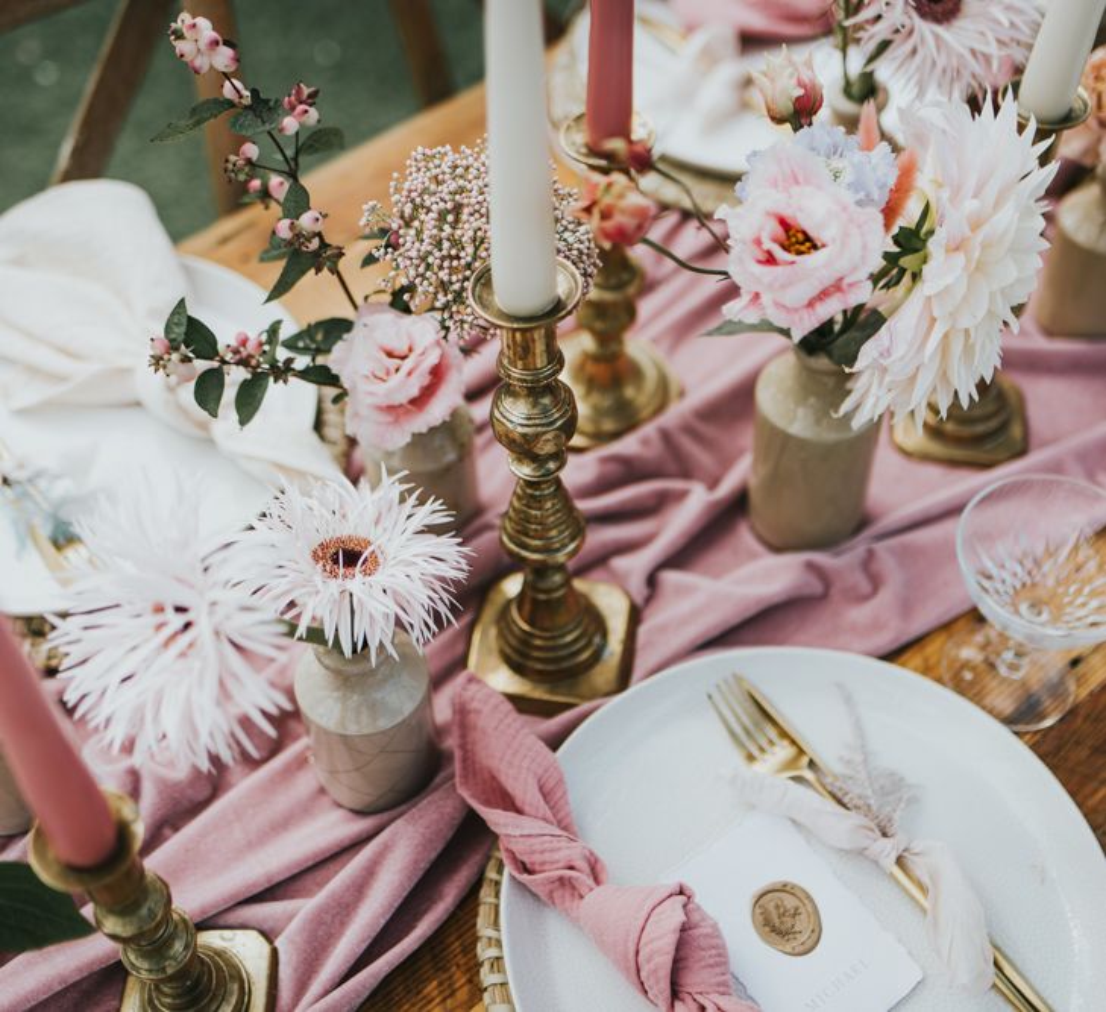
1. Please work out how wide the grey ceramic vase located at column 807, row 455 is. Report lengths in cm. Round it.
6 cm
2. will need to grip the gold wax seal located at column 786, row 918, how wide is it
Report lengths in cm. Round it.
3 cm
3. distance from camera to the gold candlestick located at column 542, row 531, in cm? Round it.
81 cm
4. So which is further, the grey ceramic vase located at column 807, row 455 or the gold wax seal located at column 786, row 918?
The grey ceramic vase
